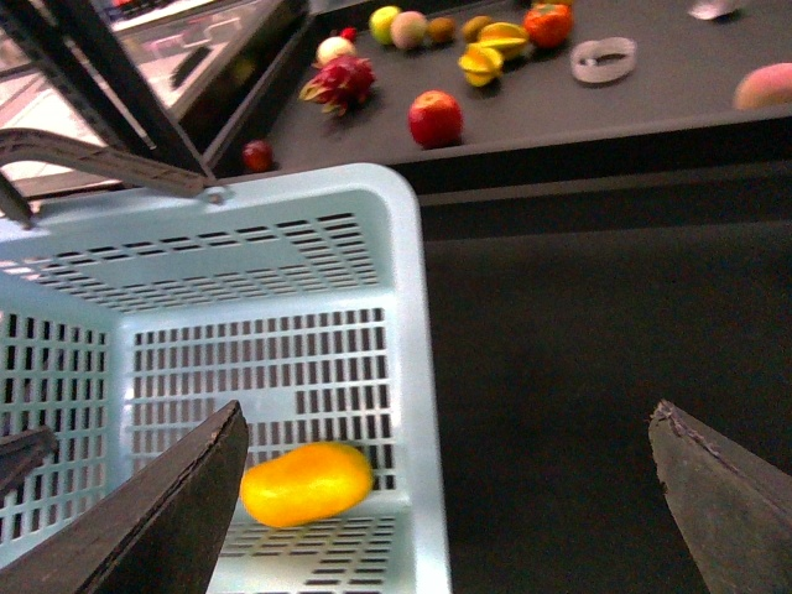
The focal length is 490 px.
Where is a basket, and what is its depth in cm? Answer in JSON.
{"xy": [157, 308], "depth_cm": 49.6}
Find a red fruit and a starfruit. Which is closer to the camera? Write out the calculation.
Red fruit: pixel (436, 111), depth ≈ 81.9 cm
Starfruit: pixel (483, 62), depth ≈ 91.2 cm
Depths: 81.9 < 91.2
Answer: red fruit
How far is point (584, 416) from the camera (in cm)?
50.0
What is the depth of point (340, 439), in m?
0.46
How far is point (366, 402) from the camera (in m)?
0.47
